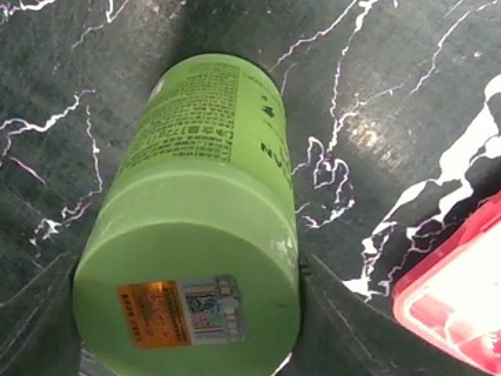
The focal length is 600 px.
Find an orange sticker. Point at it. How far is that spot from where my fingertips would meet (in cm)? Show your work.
Where the fingertips would meet: at (188, 264), depth ≈ 14.9 cm
Orange sticker: at (153, 305), depth ≈ 12.6 cm
Forward = object depth - fingertip depth = 12.6 - 14.9 = -2.3 cm
Right of the fingertips ≈ -0.7 cm
Down from the fingertips ≈ 0.6 cm
Distance = sqrt(forward^2 + right^2 + down^2) = sqrt((-2.3)^2 + (-0.7)^2 + 0.6^2) = 2.5 cm
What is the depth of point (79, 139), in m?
0.229
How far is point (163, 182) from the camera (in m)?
0.129
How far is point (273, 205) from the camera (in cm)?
13.3
